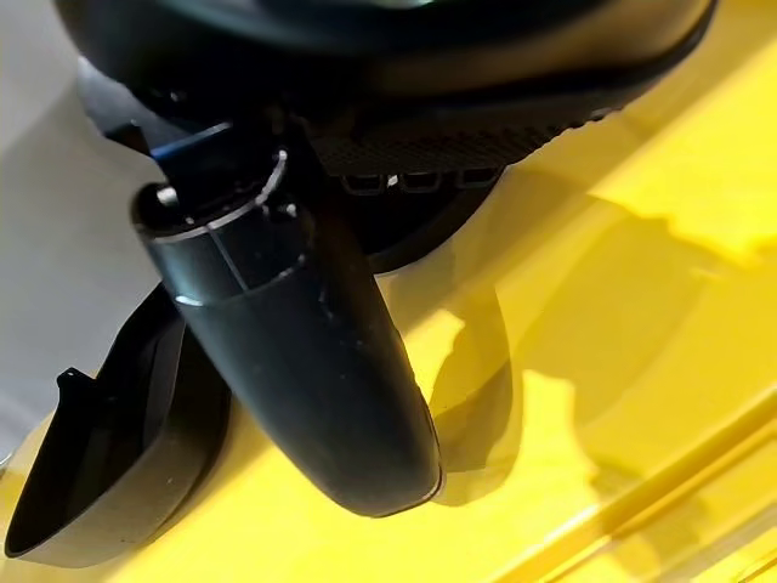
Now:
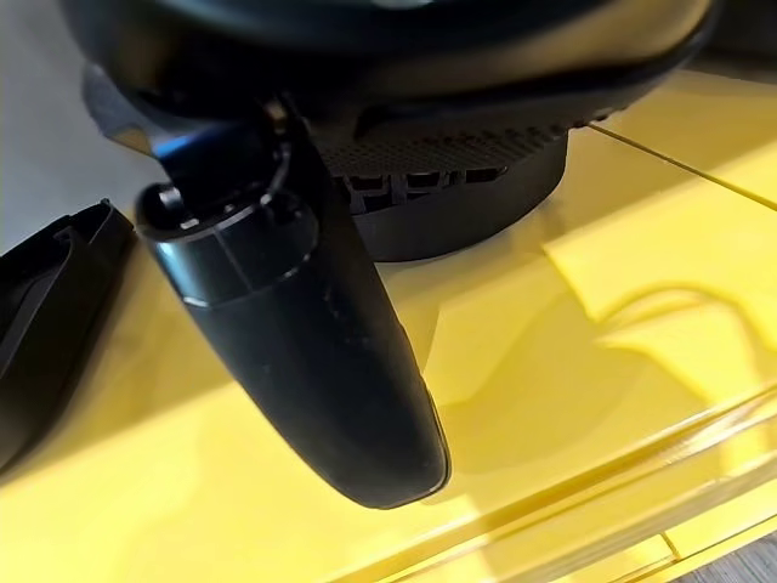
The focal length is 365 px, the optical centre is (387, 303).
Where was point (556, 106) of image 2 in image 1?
on the gripper
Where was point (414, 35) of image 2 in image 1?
on the gripper
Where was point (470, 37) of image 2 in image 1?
on the gripper
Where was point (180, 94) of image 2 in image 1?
on the gripper
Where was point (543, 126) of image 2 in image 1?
on the gripper
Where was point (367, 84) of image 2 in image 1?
on the gripper
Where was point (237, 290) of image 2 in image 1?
on the gripper
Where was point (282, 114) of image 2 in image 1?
on the gripper
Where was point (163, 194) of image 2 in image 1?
on the gripper
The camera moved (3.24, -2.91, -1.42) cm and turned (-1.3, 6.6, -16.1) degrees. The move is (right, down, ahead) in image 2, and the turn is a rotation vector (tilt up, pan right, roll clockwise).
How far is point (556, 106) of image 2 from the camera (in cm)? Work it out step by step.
Same point in image 1: it moves with the camera, so can't triangulate
Depth ≈ 5.8 cm
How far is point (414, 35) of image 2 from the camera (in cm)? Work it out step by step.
Same point in image 1: it moves with the camera, so can't triangulate
Depth ≈ 4.8 cm
